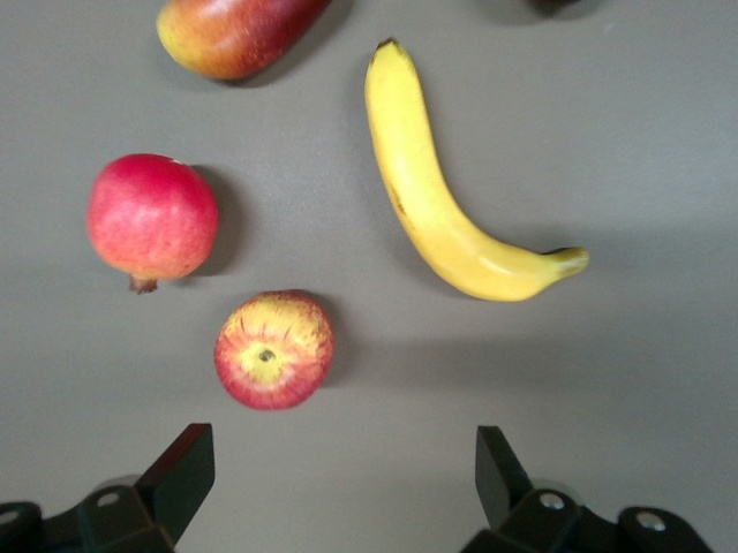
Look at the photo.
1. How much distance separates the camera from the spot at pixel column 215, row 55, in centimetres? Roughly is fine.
Around 27 cm.
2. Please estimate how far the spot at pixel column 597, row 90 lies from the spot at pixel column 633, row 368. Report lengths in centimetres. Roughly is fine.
Approximately 19 cm.
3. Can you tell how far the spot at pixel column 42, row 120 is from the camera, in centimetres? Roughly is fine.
Looks like 32 cm.
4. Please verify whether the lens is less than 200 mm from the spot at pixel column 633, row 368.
no
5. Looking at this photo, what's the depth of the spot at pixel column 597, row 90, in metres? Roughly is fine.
The camera is 0.29 m from the spot at pixel column 597, row 90.
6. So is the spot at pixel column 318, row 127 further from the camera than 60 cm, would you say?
no
